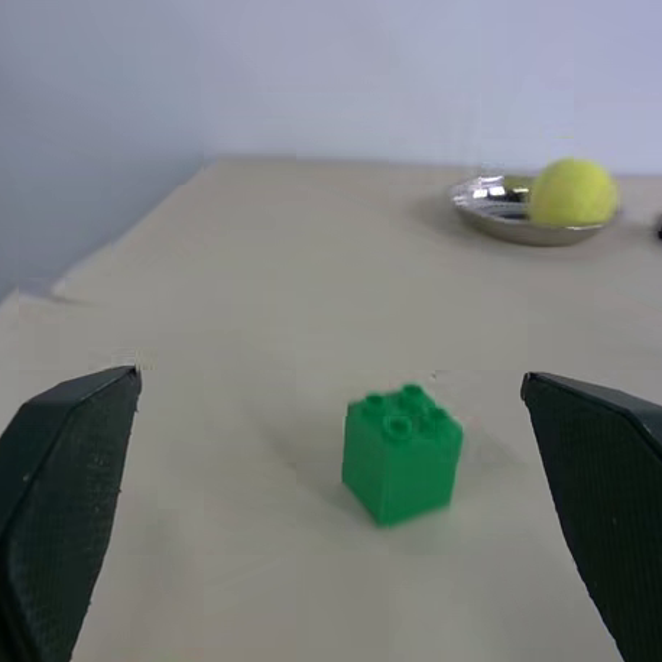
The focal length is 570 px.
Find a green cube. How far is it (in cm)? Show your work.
Position in the image: (403, 444)
Opposite edges: (403, 386), (403, 519)
Apparent size = 519 − 386 = 133 px
Real size ≈ 5.1 cm
Distance from the camera = focal length × real size / apparent size = 570 × 5.1 / 133 = 21.9 cm
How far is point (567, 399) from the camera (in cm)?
8.9
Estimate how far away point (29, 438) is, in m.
0.069
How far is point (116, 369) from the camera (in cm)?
10.0
